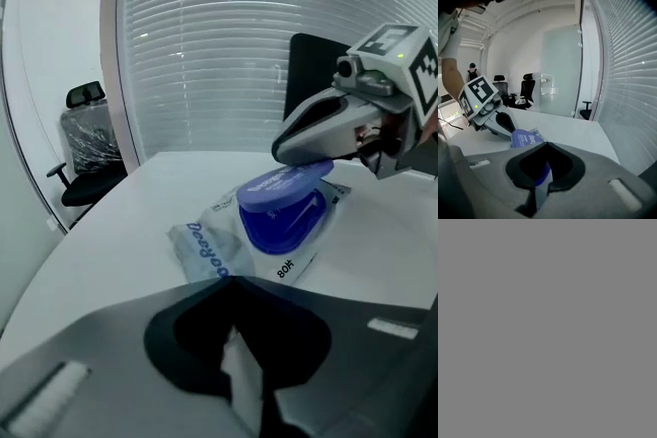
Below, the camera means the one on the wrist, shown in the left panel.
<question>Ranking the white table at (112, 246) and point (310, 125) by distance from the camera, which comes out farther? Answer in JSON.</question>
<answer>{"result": "white table at (112, 246)"}</answer>
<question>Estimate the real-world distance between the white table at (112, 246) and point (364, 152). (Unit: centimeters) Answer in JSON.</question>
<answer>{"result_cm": 27.3}</answer>
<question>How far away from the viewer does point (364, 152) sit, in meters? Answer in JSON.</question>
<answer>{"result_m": 0.099}</answer>
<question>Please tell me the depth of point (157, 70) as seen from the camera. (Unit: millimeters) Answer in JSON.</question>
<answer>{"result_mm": 246}</answer>
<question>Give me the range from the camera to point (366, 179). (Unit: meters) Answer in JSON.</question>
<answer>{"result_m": 0.221}</answer>
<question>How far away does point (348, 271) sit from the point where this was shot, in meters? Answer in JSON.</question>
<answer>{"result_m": 0.115}</answer>
